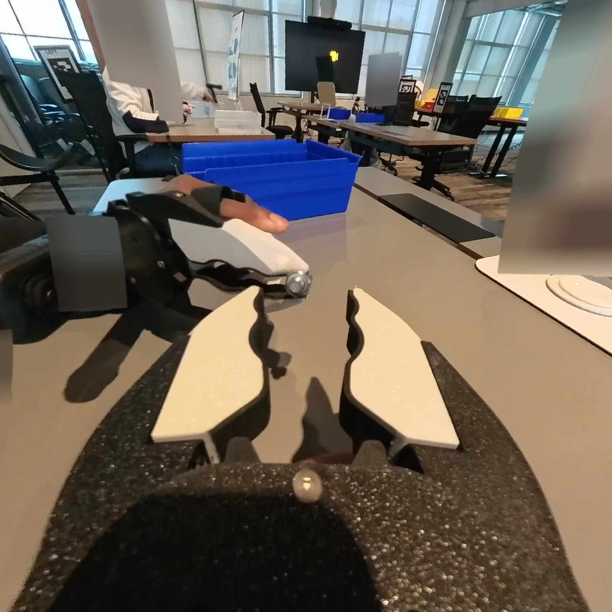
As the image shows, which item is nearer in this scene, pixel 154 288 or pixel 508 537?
pixel 508 537

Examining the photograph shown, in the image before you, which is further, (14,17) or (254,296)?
(14,17)

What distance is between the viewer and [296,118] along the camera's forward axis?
4534mm

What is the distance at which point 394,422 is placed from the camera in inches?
2.51

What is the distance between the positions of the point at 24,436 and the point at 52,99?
17.300 feet

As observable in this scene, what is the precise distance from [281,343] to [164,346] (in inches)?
4.39

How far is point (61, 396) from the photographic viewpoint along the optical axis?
204 millimetres

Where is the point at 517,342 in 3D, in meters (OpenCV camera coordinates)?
(0.222, 0.039, 0.270)

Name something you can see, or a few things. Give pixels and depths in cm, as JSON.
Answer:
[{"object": "bolt", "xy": [299, 283], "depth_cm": 14.4}, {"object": "black mat", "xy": [433, 215], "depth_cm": 53.8}, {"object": "blue bin", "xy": [274, 175], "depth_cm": 40.9}, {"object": "grey table", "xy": [381, 281], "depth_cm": 34.6}]

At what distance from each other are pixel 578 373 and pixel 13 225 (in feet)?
1.903

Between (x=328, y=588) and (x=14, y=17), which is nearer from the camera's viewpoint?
(x=328, y=588)

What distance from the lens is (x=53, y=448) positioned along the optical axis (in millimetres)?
176

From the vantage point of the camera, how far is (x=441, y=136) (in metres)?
2.265

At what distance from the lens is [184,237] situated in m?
0.165

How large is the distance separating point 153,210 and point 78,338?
0.584 feet

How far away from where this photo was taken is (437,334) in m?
0.275

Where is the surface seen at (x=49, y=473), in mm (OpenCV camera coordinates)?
(-164, 107, 164)

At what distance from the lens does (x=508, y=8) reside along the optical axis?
4.957m
